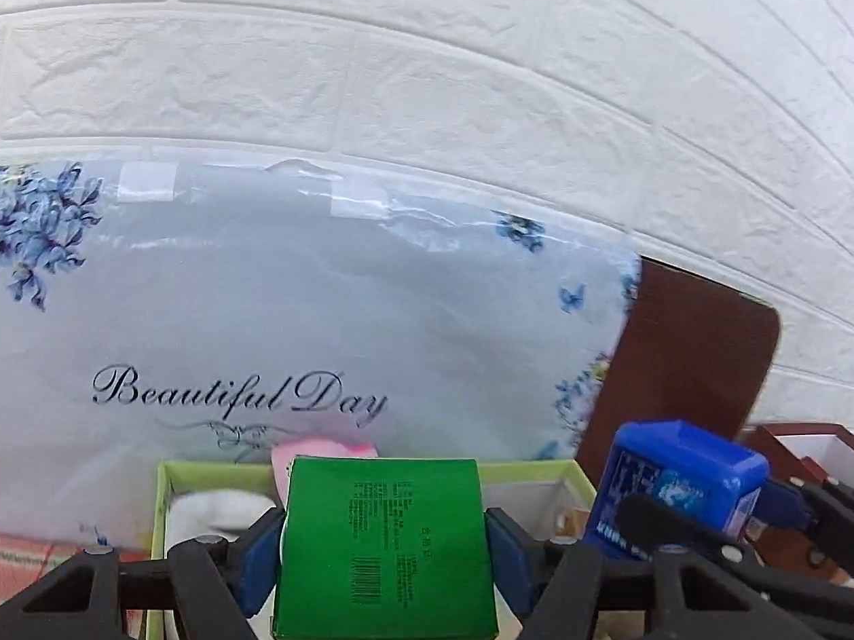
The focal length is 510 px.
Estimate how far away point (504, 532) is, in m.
0.126
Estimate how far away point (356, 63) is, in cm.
21.9
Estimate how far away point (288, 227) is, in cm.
23.6
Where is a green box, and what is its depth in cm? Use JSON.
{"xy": [179, 476], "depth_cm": 27.2}
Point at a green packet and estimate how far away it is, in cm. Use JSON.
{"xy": [386, 558], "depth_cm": 12.7}
